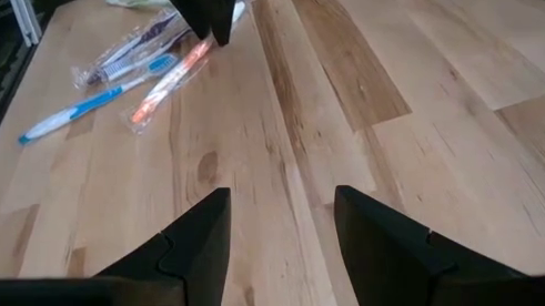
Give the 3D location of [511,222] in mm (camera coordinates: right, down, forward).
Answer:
(124, 36, 195)

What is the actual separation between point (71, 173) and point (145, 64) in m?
0.137

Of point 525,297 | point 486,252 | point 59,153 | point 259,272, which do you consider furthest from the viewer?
point 59,153

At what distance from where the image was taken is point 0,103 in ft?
1.375

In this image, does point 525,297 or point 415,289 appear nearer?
point 525,297

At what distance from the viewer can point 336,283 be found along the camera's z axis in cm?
19.9

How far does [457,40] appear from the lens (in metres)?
0.285

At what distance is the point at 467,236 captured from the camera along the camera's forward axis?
0.643 ft

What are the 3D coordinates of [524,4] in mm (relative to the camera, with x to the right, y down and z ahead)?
(200, -118, 289)

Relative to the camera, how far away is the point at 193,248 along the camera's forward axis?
0.067 metres

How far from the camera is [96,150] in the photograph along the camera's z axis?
1.046 ft

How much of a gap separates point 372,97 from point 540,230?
0.131 meters

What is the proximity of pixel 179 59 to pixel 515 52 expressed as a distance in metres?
0.294

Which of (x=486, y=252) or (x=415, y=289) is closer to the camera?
(x=415, y=289)

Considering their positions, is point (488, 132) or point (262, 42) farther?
point (262, 42)

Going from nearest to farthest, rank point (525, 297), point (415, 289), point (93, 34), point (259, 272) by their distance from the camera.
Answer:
point (525, 297)
point (415, 289)
point (259, 272)
point (93, 34)

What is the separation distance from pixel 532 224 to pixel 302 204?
12.1cm

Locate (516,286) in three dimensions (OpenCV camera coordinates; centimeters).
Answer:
(2.9, 1.6, 4.5)

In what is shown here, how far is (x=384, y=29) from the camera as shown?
0.315 m

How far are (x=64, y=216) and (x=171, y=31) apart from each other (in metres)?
0.234

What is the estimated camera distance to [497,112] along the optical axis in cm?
23.6

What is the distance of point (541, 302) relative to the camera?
4.2 centimetres

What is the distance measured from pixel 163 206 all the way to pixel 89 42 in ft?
1.027
